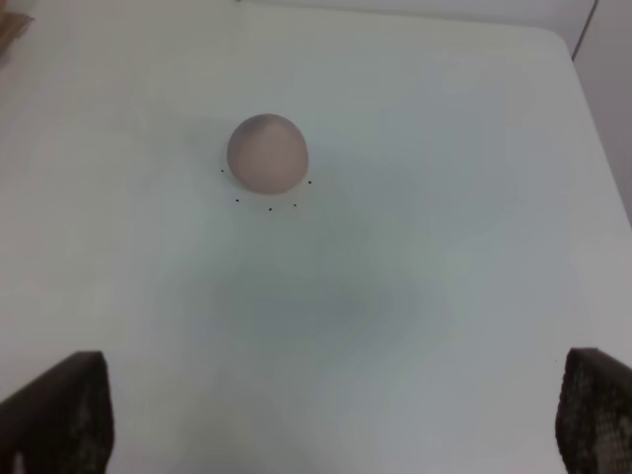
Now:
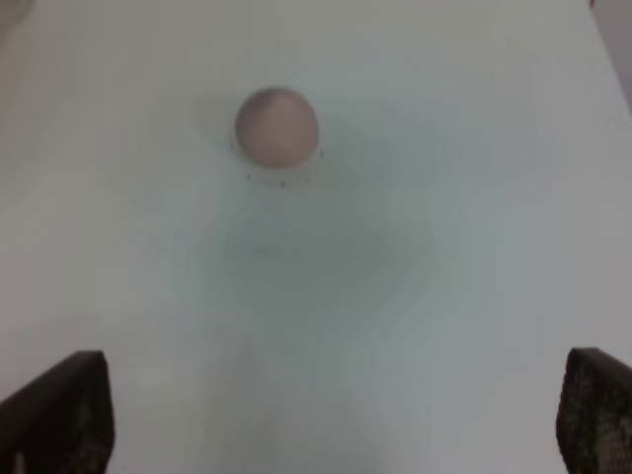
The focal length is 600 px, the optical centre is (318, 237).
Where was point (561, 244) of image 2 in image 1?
[540, 280]
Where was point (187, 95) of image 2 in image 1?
[181, 120]
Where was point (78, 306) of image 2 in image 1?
[59, 319]
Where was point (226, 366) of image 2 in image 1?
[205, 385]
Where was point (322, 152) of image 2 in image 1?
[311, 181]
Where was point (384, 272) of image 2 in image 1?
[367, 298]
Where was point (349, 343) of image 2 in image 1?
[329, 366]
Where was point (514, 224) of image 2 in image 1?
[495, 259]
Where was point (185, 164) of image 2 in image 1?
[175, 185]
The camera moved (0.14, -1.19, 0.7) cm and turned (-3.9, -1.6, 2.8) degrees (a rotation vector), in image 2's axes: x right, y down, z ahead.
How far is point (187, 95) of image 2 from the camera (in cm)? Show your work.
In image 1: (181, 120)
Lens distortion: small
Without the rotation = (181, 120) rotated by (3.9, 1.6, -2.8) degrees = (190, 84)
Parallax in y = 84 − 95 = -11 px
Pixels from centre = 84 − 237 = -153 px
Depth = (focal length × move down − pixels from centre × move ahead) / parallax = (600 × (-1.19) − (-153) × 0.7) / (-11) = (-714 − (-107.1)) / (-11) = -606.9 / (-11) = 55.2 cm
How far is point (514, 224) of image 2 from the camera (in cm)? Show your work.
In image 1: (495, 259)
Lens distortion: small
Without the rotation = (495, 259) rotated by (3.9, 1.6, -2.8) degrees = (513, 209)
Parallax in y = 209 − 224 = -15 px
Pixels from centre = 209 − 237 = -28 px
Depth = (focal length × move down − pixels from centre × move ahead) / parallax = (600 × (-1.19) − (-28) × 0.7) / (-15) = (-714 − (-19.6)) / (-15) = -694.4 / (-15) = 46.3 cm
